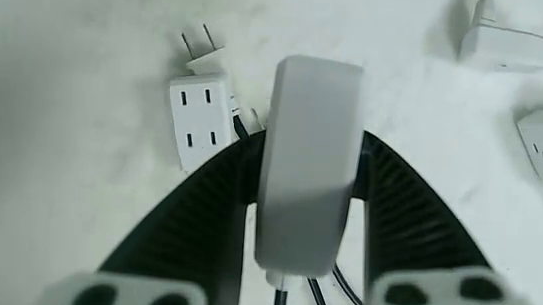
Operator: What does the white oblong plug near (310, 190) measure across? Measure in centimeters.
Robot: 2.4 centimeters
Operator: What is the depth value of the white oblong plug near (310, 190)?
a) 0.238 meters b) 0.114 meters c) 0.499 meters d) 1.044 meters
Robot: b
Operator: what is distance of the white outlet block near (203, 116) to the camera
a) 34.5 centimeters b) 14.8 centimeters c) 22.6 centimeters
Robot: c
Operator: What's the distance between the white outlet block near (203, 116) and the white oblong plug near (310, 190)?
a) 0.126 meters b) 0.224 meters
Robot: a
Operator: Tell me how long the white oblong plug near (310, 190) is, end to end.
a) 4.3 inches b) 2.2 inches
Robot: b
